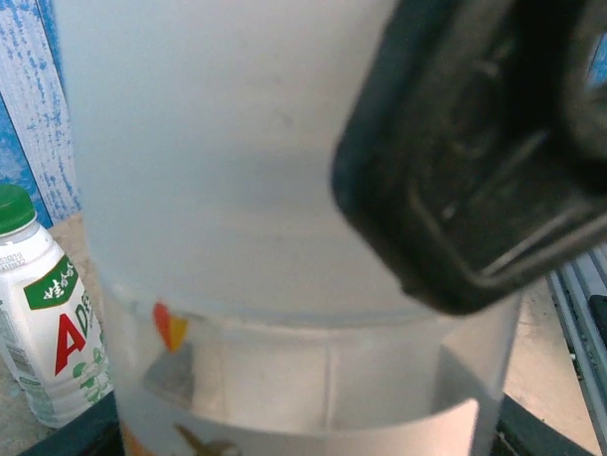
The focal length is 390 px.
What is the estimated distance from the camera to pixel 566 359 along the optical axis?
1.266 feet

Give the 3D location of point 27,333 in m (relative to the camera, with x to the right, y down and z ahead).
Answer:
(-0.188, 0.072, 0.259)

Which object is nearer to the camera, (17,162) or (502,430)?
(502,430)

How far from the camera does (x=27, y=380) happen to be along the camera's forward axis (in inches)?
11.12

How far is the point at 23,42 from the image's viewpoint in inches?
20.82

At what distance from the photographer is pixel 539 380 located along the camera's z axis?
14.34 inches

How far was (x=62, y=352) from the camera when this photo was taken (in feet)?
0.92

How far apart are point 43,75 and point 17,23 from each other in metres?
0.07

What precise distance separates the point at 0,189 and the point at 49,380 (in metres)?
0.14

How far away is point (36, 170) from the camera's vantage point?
575mm

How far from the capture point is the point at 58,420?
0.30 m

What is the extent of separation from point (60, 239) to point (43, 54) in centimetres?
27.3

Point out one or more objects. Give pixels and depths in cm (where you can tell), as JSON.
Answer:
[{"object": "short clear bottle", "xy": [309, 388]}, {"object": "white bottle", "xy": [41, 329], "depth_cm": 26.3}]

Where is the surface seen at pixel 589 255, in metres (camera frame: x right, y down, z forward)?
(0.404, 0.039, 0.545)

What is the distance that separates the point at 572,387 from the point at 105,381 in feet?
1.38

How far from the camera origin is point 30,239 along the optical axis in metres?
0.25

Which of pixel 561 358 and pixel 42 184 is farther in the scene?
pixel 42 184

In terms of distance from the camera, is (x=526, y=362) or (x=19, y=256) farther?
(x=526, y=362)
